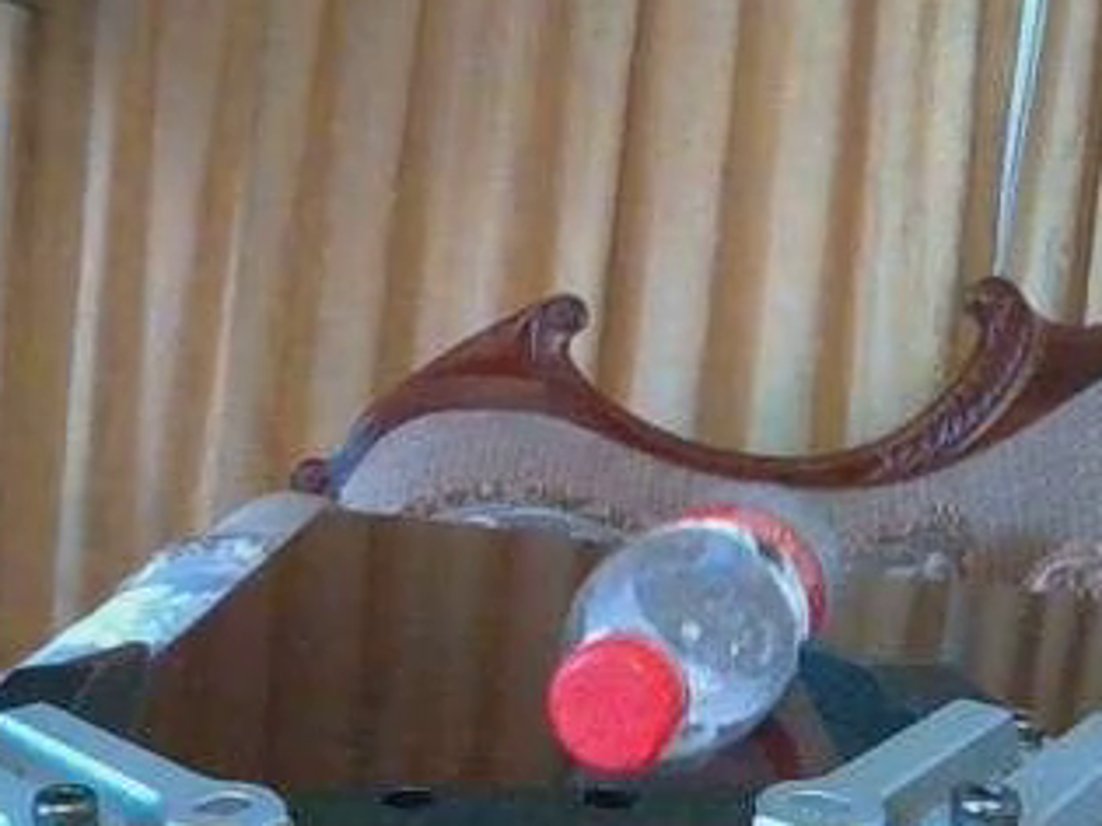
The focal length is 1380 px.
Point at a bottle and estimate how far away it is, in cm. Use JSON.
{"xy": [746, 579], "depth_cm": 41.4}
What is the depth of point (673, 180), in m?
2.329
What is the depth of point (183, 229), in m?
2.450
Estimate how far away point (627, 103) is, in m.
2.335
